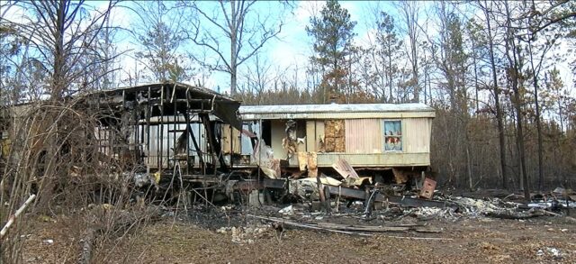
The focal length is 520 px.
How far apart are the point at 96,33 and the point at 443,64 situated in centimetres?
2220

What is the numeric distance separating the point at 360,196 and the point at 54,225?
28.3ft

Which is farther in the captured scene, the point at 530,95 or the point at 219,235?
the point at 530,95

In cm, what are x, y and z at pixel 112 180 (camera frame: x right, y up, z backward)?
(-232, -64, -689)

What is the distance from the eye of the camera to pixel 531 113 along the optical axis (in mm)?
25828

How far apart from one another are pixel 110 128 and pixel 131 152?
392cm

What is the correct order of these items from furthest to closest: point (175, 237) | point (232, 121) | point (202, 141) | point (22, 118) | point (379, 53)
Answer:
point (379, 53)
point (202, 141)
point (232, 121)
point (175, 237)
point (22, 118)

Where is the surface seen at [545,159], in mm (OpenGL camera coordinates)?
(13733, -1486, -27672)

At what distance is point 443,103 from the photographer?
3183 cm

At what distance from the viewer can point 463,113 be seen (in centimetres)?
3009

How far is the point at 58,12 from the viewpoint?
13.2 meters

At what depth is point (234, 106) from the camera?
14719 mm

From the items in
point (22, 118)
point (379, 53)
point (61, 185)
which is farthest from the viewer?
point (379, 53)

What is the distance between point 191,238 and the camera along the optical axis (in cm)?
999

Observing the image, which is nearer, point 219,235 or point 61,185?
point 61,185

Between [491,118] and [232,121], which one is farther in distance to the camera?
[491,118]

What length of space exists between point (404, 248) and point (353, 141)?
11.3 m

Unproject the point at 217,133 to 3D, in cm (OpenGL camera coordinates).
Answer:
(-249, -6, -1831)

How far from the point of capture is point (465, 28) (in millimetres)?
24188

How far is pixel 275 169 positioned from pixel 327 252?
10404mm

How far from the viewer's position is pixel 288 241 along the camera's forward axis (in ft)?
32.7

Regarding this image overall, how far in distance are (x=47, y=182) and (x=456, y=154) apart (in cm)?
2606

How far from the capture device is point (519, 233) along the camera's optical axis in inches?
431
